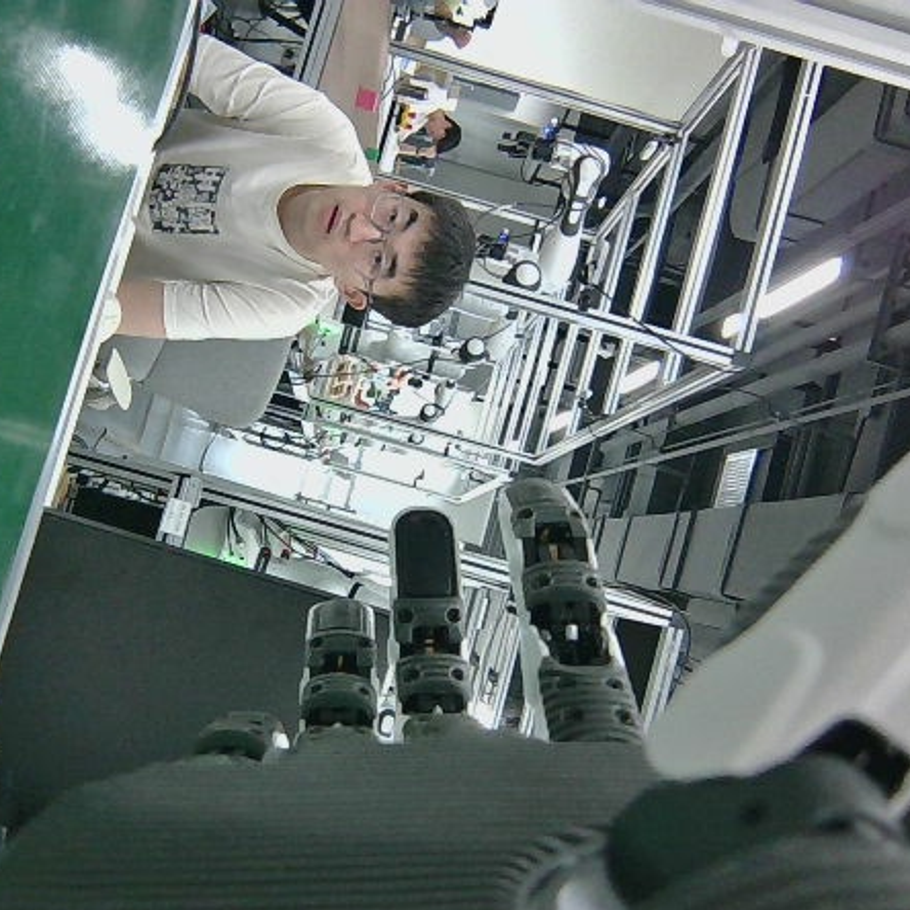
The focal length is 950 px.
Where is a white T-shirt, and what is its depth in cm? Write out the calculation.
Pixel: (210, 236)
Edges: (208, 337), (293, 82)
Size in pixels = √((293 - 208)² + (337 - 82)²) = 269 px
Physical size ≈ 42.3 cm
Distance from the camera = focal length × physical size / size in pixels = 950 × 42.3 / 269 = 149.4 cm
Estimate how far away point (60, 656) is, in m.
0.626
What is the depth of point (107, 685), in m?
0.627
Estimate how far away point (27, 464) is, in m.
0.248
